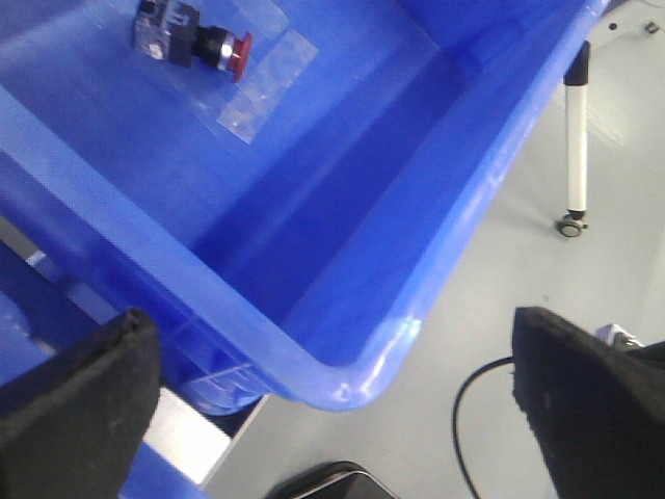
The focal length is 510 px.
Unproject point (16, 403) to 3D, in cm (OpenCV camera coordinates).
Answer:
(-4.4, 2.4, 7.1)

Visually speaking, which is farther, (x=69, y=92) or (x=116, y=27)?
(x=116, y=27)

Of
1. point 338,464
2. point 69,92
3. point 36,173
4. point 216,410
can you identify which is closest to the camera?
point 36,173

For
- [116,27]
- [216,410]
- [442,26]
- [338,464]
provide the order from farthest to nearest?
1. [338,464]
2. [442,26]
3. [116,27]
4. [216,410]

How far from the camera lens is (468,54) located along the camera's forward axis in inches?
19.99

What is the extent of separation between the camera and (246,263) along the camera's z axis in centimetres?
34.3

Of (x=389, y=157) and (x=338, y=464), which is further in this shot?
(x=338, y=464)

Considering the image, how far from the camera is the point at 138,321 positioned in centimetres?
9.9

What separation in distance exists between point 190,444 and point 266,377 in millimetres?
134

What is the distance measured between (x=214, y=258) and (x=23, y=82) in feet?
0.53

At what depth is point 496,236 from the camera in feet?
4.48

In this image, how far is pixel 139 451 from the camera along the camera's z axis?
14.9cm

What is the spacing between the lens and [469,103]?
0.44 meters

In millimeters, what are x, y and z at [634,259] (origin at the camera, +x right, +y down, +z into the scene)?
(891, 91, 1531)

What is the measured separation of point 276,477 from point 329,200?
74.3cm

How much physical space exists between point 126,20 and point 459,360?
102.9 cm

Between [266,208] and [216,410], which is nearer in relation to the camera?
[216,410]

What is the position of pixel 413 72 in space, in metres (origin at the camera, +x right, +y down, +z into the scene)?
(0.076, -0.148, 0.486)

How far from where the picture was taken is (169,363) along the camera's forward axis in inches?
10.42

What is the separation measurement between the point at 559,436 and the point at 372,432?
40.35 inches

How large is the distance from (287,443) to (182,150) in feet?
2.56

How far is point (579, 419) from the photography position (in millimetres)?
89

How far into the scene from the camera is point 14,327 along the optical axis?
14.8 centimetres
